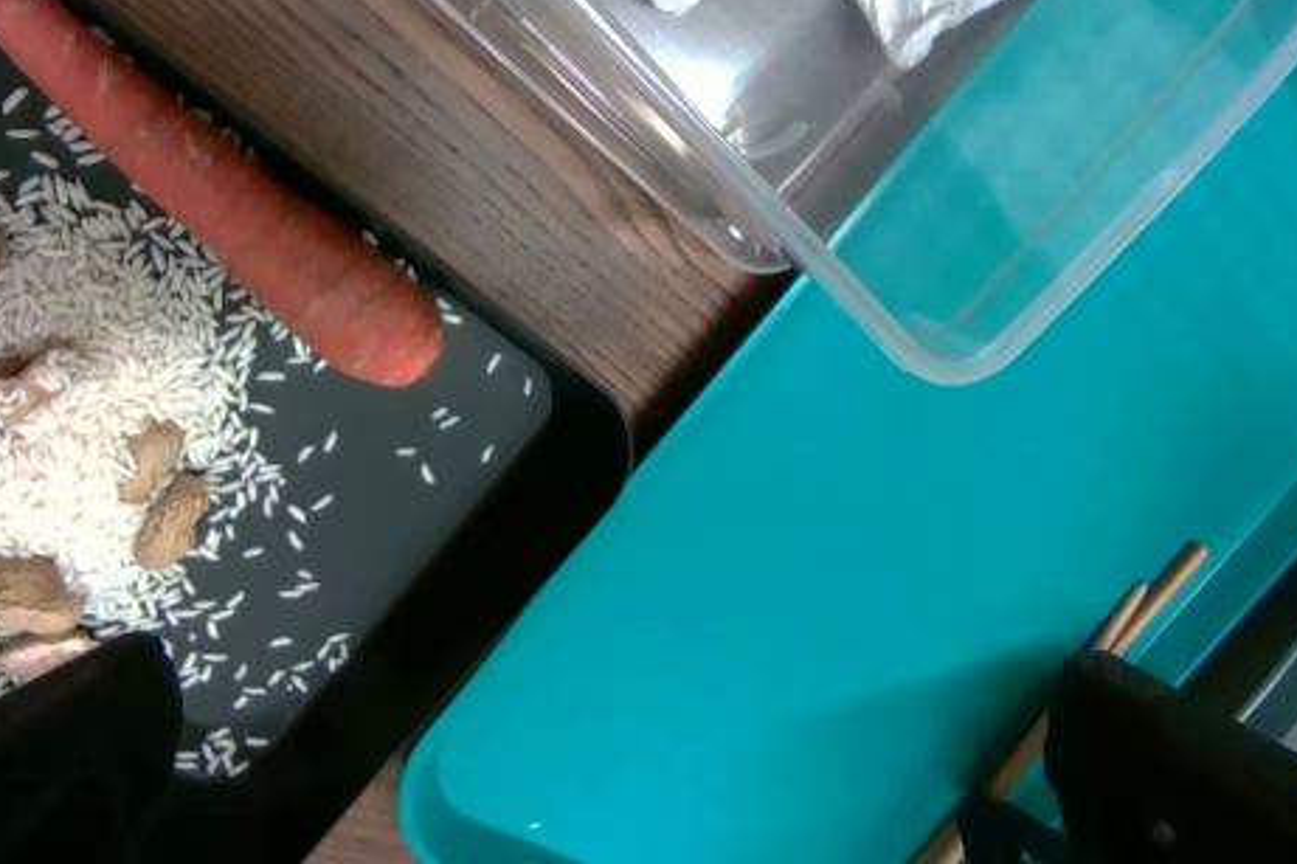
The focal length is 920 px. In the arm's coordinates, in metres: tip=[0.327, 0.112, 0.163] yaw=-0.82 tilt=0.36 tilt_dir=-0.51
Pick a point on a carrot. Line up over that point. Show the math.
Carrot: pixel (296, 257)
Where the gripper would land: (413, 307)
Offset right in the image: about -0.025 m
Offset up in the image: about 0.014 m
Image right, in the arm's axes = (cos(yaw), sin(yaw)) = (cos(-0.82), sin(-0.82)) = (0.682, -0.731)
Image up, in the arm's axes = (-sin(yaw), cos(yaw)) = (0.731, 0.682)
Move = offset right * image right + offset up * image up = -0.025 * (0.682, -0.731) + 0.014 * (0.731, 0.682) = (-0.007, 0.028) m
Goal = tip + move = (0.327, 0.112) + (-0.007, 0.028) = (0.320, 0.140) m
Distance to move = sqrt((-0.007)^2 + 0.028^2) = 0.029 m
Lined up already (within 0.02 m)? 0.029 >= 0.02, so no
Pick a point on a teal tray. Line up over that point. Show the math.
Teal tray: pixel (746, 696)
Where the gripper would land: (413, 307)
Offset right in the image: about 0.116 m
Offset up in the image: about -0.169 m
Image right, in the arm's axes = (cos(yaw), sin(yaw)) = (cos(-0.82), sin(-0.82)) = (0.682, -0.731)
Image up, in the arm's axes = (-sin(yaw), cos(yaw)) = (0.731, 0.682)
Move = offset right * image right + offset up * image up = 0.116 * (0.682, -0.731) + (-0.169) * (0.731, 0.682) = (-0.044, -0.200) m
Goal = tip + move = (0.327, 0.112) + (-0.044, -0.200) = (0.283, -0.088) m
Distance to move = sqrt((-0.044)^2 + (-0.200)^2) = 0.205 m
Lined up already (within 0.02 m)? 0.205 >= 0.02, so no
